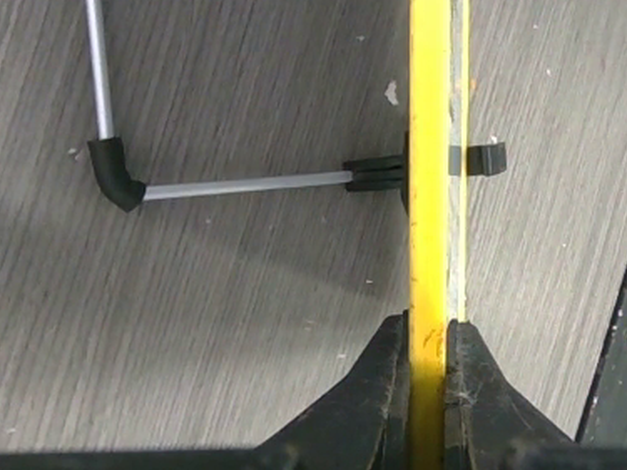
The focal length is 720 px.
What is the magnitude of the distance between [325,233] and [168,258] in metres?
0.07

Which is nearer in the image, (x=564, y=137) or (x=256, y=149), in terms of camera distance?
(x=256, y=149)

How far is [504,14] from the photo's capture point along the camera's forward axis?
1.112ft

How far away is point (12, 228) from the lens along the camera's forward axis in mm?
255

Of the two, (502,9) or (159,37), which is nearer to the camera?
(159,37)

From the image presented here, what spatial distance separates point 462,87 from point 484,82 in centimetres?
1.8

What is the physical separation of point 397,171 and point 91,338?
0.454 ft

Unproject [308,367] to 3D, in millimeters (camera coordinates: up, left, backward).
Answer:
(-57, 1, -314)

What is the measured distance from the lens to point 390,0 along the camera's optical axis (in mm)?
309

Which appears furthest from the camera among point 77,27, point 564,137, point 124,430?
point 564,137

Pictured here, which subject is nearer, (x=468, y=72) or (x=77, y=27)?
(x=77, y=27)

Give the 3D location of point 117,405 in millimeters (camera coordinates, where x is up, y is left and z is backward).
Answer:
(-63, 70, -279)

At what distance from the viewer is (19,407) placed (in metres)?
0.26

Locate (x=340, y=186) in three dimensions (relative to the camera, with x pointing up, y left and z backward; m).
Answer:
(0.020, -0.012, -0.309)

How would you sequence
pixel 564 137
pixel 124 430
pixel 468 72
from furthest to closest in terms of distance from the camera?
pixel 564 137 → pixel 468 72 → pixel 124 430

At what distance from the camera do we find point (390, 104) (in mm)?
316

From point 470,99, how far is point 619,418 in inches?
9.01

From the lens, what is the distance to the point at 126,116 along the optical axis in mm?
267

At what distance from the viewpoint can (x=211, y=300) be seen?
290 mm

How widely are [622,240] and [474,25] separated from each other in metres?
0.16

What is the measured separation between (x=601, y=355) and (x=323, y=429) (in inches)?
14.34

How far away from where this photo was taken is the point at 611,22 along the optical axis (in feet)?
1.23

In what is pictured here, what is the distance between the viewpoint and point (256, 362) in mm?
302
